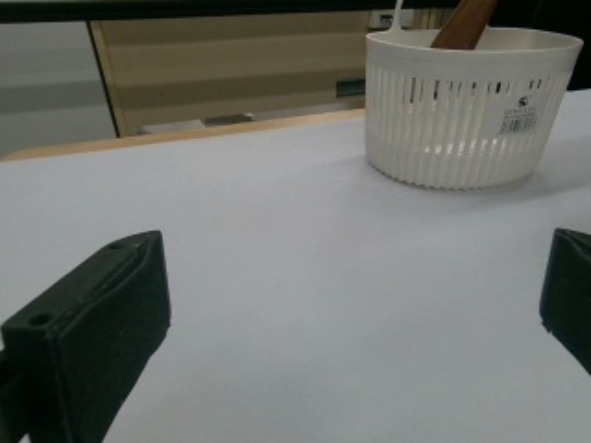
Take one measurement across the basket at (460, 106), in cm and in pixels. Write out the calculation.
Physical size ≈ 14.1 cm
Edges: (366, 83), (552, 123)
Size in pixels = √((552 − 366)² + (123 − 83)²) = 190 px
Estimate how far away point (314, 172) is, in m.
0.34
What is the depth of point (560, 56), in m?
0.26
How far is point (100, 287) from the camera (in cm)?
6.6
